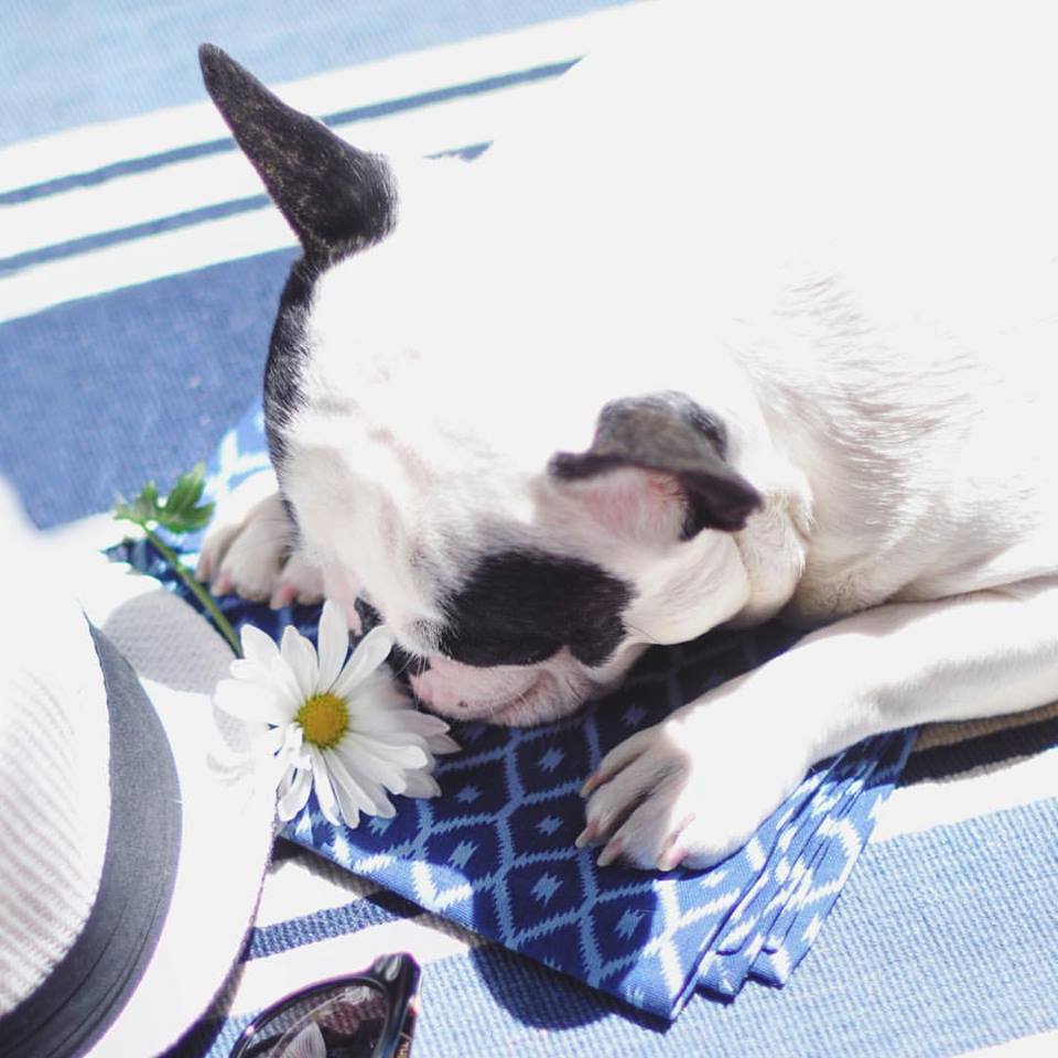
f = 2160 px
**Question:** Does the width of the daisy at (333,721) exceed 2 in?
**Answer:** Yes

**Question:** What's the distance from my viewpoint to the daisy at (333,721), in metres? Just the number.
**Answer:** 0.708

